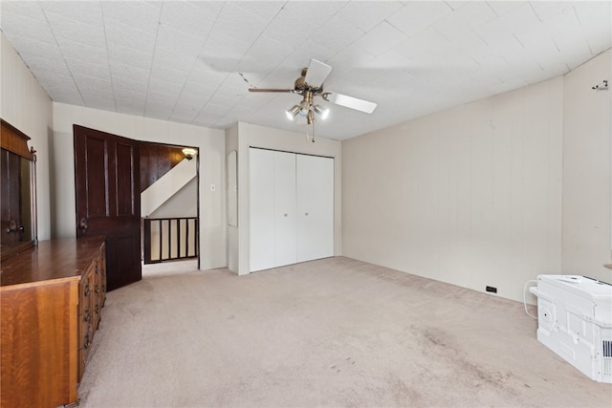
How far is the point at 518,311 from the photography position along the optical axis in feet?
9.24

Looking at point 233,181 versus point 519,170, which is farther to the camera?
point 233,181

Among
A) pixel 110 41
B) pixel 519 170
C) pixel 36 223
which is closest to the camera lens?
pixel 110 41

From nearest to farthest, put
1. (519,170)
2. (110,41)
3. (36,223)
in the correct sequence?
(110,41) → (36,223) → (519,170)

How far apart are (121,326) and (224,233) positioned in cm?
234

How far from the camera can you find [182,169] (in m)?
5.91

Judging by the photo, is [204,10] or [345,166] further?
[345,166]

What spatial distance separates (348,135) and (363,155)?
488mm

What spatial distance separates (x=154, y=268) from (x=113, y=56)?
11.8 feet

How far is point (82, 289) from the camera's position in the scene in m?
1.74

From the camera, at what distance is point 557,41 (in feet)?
7.06

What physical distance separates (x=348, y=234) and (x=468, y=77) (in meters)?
3.43

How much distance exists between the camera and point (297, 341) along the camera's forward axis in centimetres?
226

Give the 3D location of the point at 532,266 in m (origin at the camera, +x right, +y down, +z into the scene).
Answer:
(2.54, 0.70, 3.00)

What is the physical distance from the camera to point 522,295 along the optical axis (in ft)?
10.0

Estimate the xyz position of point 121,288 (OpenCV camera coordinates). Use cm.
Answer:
(-249, 114, 362)

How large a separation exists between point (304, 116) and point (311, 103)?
208 mm

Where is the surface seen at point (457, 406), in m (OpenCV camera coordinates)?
(0.87, 1.17, 1.54)

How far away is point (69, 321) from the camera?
59.7 inches

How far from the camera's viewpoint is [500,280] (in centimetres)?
326

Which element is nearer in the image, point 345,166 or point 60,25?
point 60,25

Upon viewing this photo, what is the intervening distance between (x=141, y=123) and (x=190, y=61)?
7.03ft

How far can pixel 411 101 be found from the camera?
3.43 metres
